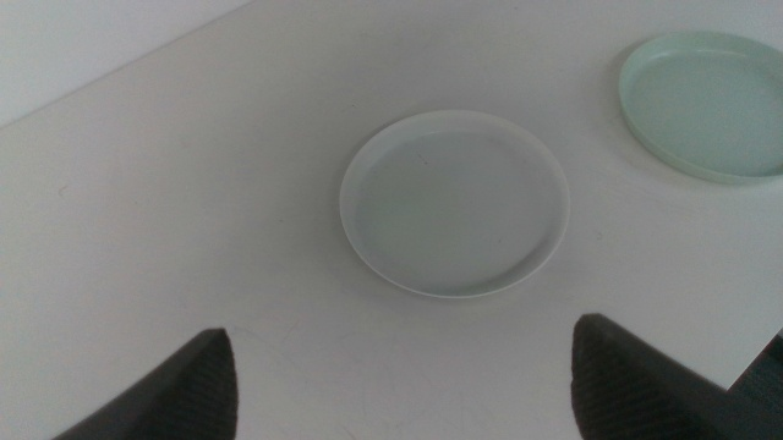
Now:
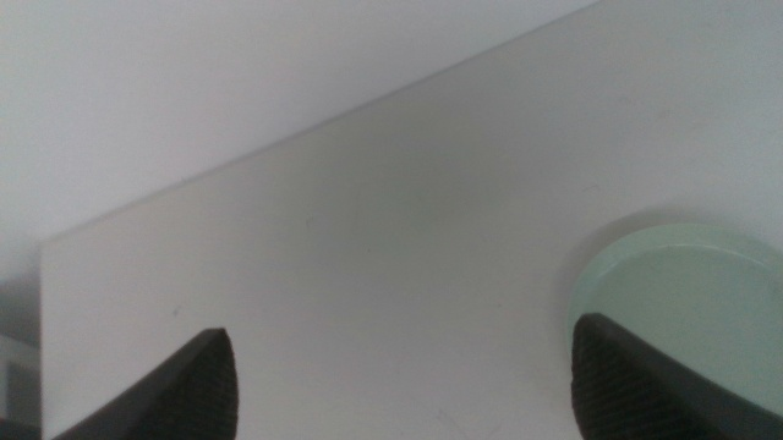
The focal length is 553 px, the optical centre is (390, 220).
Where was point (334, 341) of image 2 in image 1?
[96, 293]
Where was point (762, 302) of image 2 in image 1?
[487, 166]
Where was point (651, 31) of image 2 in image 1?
out of view
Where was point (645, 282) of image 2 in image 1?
[394, 171]
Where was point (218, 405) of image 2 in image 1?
on the gripper
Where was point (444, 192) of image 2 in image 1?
[202, 134]
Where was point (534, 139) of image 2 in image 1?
[284, 78]
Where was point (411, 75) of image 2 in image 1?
[152, 33]
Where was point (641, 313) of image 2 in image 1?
[395, 195]
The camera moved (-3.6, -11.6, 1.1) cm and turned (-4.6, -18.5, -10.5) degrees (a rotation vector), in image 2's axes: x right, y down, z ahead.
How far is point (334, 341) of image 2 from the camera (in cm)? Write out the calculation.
In image 1: (96, 293)
Lens distortion: small
Without the rotation = (96, 293) rotated by (4.6, 18.5, 10.5) degrees = (294, 209)
Disparity in y = 209 - 341 = -132 px
Pixels from centre = 209 - 220 = -11 px
Depth = (focal length × move down - pixels from centre × move ahead) / disparity = (553 × (-11.6) - (-11) × 1.1) / (-132) = (-6414.8 - (-12.1)) / (-132) = -6402.7 / (-132) = 48.5 cm
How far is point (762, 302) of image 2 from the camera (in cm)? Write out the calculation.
In image 1: (487, 166)
Lens distortion: small
Without the rotation = (487, 166) rotated by (4.6, 18.5, 10.5) degrees = (705, 150)
Disparity in y = 150 - 302 = -152 px
Pixels from centre = 150 - 220 = -70 px
Depth = (focal length × move down - pixels from centre × move ahead) / disparity = (553 × (-11.6) - (-70) × 1.1) / (-152) = (-6414.8 - (-77)) / (-152) = -6337.8 / (-152) = 41.7 cm
